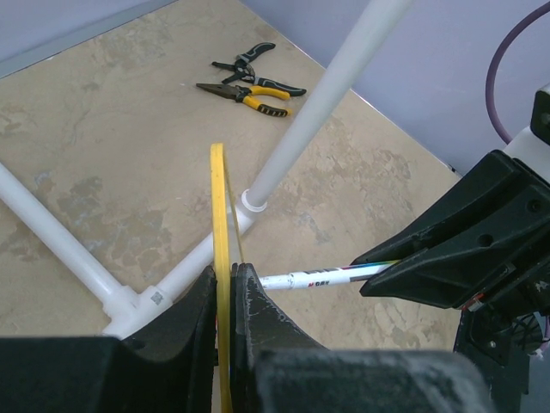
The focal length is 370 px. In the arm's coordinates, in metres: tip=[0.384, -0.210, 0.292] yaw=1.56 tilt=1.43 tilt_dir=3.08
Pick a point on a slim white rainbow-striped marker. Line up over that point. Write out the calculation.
Slim white rainbow-striped marker: at (322, 277)
Spot straight below the gripper: (152, 377)
Offset right in the image ≈ 0.072 m
Offset up in the image ≈ 0.027 m
Image right, in the arm's axes = (cos(yaw), sin(yaw)) = (cos(1.56), sin(1.56)) = (0.011, 1.000)
Image up, in the arm's axes = (-sin(yaw), cos(yaw)) = (-1.000, 0.011)
Move = offset right * image right + offset up * image up = 0.072 * (0.011, 1.000) + 0.027 * (-1.000, 0.011) = (-0.026, 0.072) m
Goal = tip + move = (0.384, -0.210) + (-0.026, 0.072) = (0.358, -0.138) m
Distance to move = sqrt((-0.026)^2 + 0.072^2) = 0.077 m
Lined up to begin with (within 0.02 m)? 0.077 >= 0.02, so no
